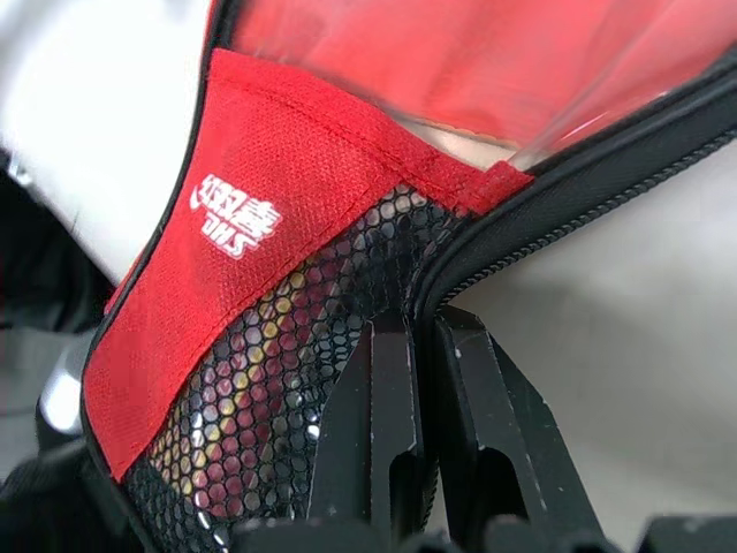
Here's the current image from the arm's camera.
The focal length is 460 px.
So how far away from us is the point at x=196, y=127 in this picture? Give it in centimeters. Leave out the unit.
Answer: 13.8
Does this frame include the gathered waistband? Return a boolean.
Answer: False
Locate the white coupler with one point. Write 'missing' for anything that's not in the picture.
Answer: missing
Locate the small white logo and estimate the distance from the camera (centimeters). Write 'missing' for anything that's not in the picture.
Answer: x=237, y=217, 11.8 cm
